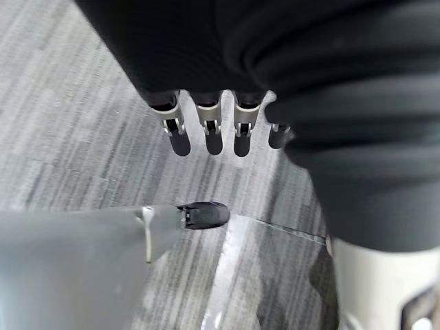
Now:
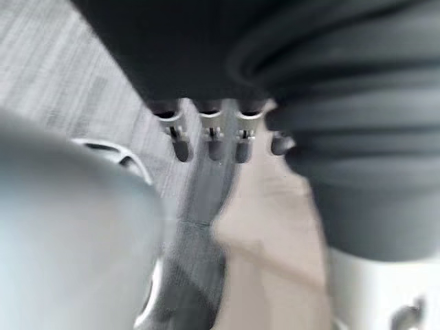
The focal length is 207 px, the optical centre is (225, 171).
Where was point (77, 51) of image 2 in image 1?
hidden
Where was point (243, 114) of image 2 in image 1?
moved
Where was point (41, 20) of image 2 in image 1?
hidden
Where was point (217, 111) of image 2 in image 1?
moved
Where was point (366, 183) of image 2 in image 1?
moved
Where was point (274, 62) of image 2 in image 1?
on the gripper
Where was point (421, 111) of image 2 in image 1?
moved
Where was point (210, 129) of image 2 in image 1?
on the gripper
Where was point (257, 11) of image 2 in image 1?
on the gripper
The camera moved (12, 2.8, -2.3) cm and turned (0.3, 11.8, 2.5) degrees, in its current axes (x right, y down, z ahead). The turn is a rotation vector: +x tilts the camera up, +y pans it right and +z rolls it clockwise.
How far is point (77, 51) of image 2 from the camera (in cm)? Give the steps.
In image 1: hidden, so can't triangulate
Estimated depth: about 55.9 cm
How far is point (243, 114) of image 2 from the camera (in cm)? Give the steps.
In image 1: it moved, so can't triangulate
Estimated depth: about 13.3 cm
